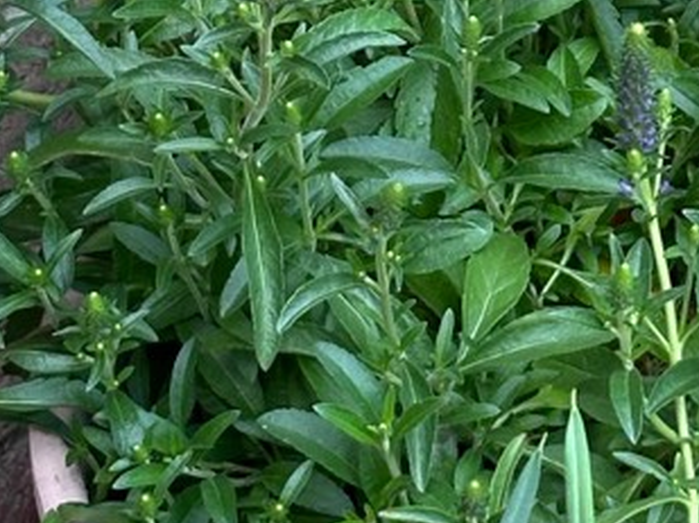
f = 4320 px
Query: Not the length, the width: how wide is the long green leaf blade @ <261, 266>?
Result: 0.01 m
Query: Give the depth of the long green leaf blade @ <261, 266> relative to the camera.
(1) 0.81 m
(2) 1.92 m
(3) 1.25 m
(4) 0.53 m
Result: 3
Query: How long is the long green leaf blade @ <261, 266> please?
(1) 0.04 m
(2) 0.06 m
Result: 2
